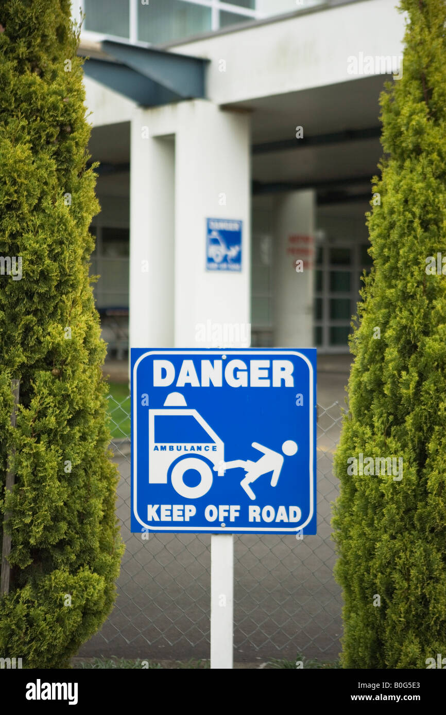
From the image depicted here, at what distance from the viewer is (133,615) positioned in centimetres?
971

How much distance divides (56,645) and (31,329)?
126cm

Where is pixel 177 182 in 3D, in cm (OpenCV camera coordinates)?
(-71, -272, 2467)

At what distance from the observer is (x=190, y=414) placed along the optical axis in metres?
6.20

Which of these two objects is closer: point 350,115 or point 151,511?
point 151,511

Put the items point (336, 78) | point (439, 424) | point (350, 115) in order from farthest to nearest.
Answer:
point (350, 115) → point (336, 78) → point (439, 424)

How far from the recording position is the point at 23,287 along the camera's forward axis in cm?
627

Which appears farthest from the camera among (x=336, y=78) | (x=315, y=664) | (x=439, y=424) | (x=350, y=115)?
(x=350, y=115)

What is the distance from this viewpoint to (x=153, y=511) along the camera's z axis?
620cm

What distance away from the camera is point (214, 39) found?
2427cm

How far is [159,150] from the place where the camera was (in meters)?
26.0

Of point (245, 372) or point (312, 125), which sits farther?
point (312, 125)

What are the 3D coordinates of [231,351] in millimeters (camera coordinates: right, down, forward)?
(33, -23, 6203)

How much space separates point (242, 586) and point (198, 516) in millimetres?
4721

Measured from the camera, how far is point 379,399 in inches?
245

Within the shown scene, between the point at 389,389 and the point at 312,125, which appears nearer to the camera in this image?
the point at 389,389

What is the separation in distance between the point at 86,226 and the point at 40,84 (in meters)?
0.61

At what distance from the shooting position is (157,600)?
10141 mm

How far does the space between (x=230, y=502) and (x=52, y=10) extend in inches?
85.0

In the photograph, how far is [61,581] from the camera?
6281mm

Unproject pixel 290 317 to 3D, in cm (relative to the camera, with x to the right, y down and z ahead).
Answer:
(165, -98, 3906)

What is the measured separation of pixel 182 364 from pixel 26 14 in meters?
1.56

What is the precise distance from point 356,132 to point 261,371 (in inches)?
873
